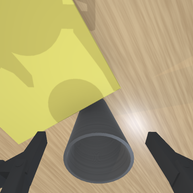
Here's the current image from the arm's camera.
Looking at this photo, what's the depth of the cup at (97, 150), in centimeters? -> It's 15.7 cm away.
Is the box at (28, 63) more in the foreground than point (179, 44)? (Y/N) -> Y
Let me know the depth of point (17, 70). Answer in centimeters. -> About 11.8 cm from the camera.
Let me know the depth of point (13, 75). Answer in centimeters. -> Roughly 12.0 cm from the viewpoint.
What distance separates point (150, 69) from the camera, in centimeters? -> That's 19.0 cm.
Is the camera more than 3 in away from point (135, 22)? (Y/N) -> Y
